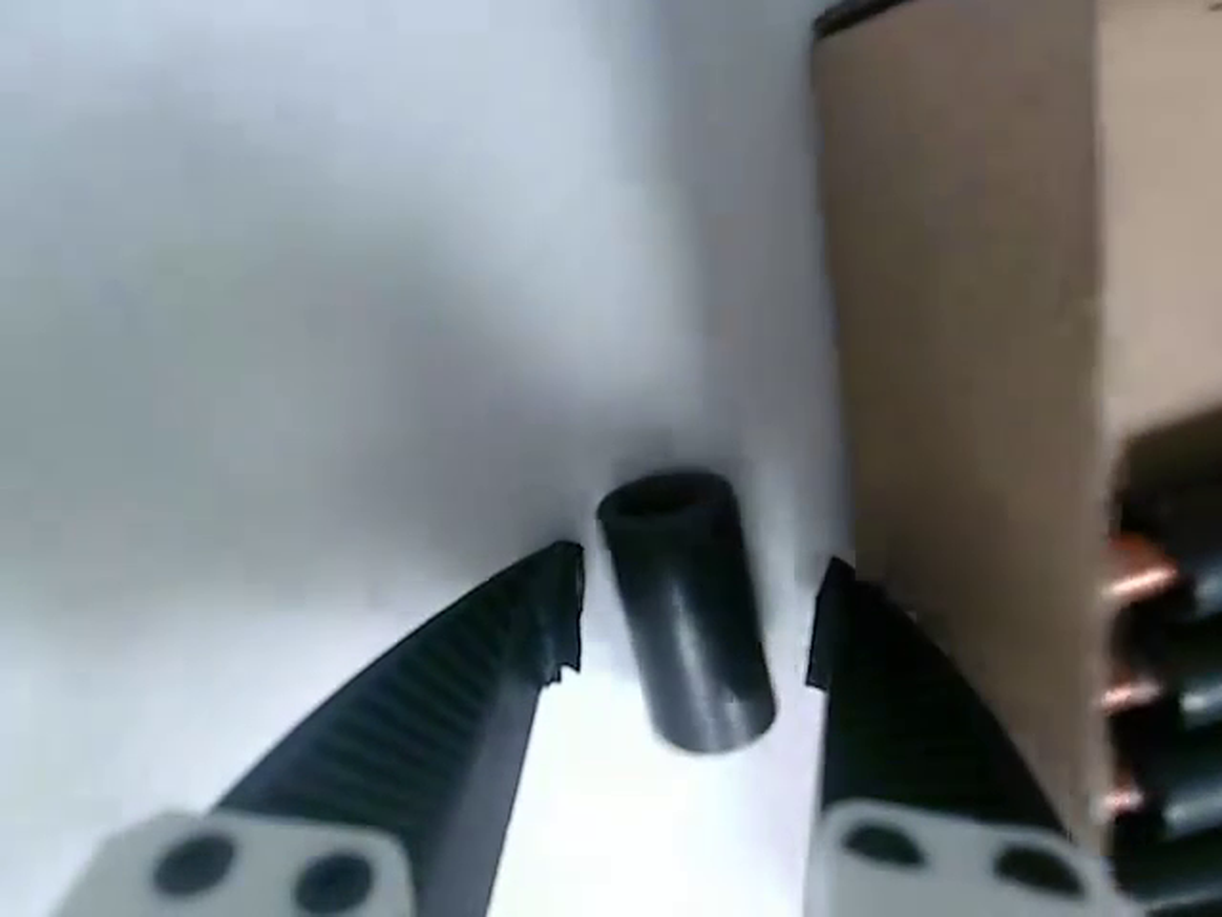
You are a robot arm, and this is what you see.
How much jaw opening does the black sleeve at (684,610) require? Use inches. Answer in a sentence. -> The span of the black sleeve at (684,610) from edge to edge is 0.8 inches.
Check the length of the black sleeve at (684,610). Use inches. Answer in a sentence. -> The longest measurement of the black sleeve at (684,610) is around 1.7 inches.
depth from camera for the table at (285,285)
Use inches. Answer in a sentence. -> Looking through the camera, the table at (285,285) is about 4.3 inches away.
